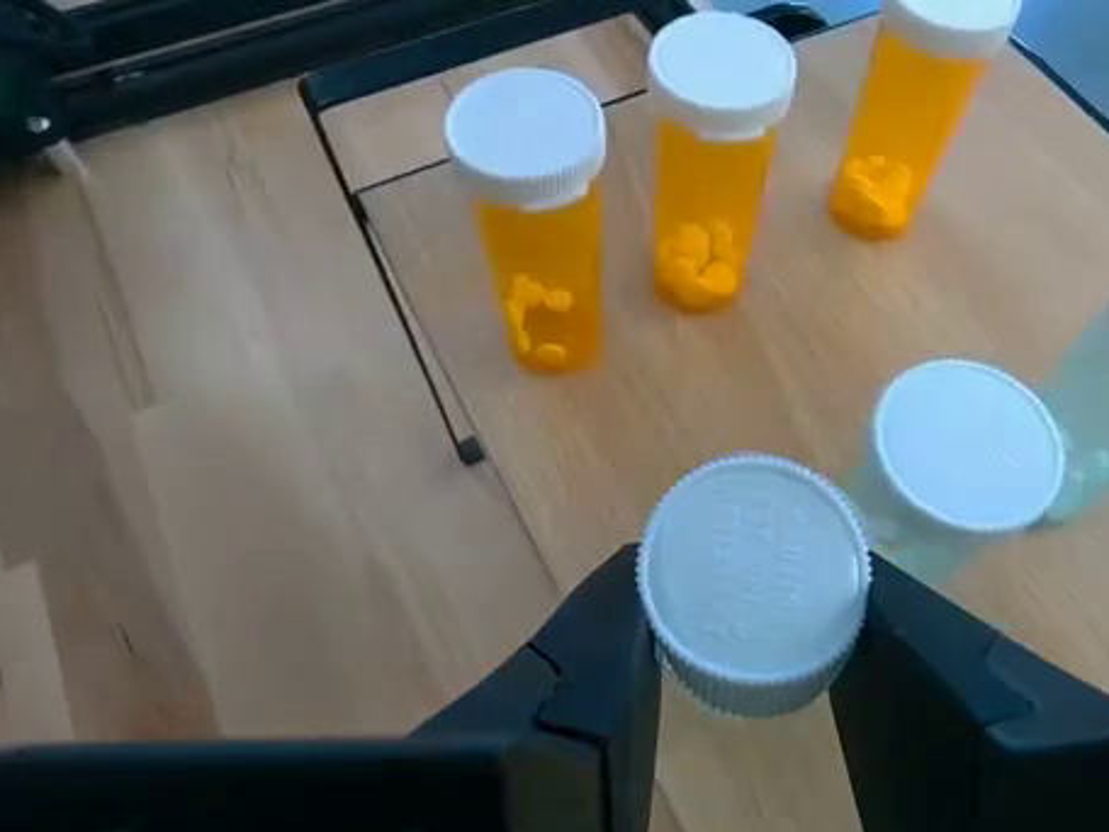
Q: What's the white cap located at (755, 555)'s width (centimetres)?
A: 2.6cm
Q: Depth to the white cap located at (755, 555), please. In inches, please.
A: 3.4in
